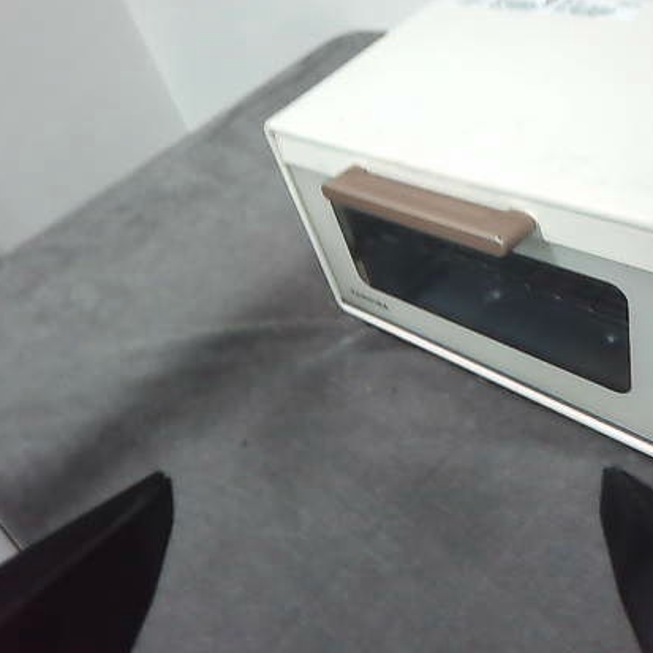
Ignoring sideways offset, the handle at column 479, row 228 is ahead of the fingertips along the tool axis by 9.8 in.
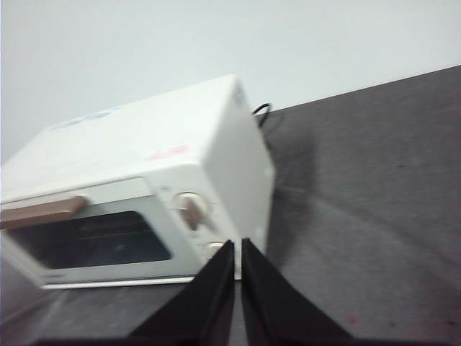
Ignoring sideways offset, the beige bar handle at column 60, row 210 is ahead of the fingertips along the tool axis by 7.5 in.
